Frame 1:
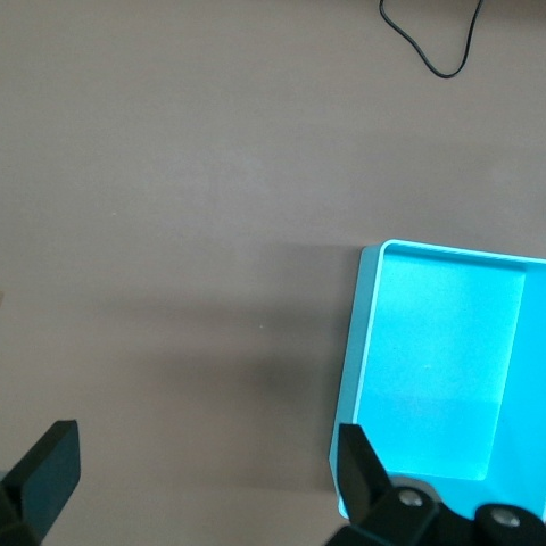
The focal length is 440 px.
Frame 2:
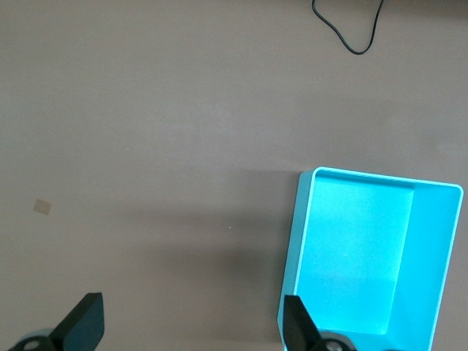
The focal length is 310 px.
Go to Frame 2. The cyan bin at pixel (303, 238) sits 48.3 centimeters from the camera.
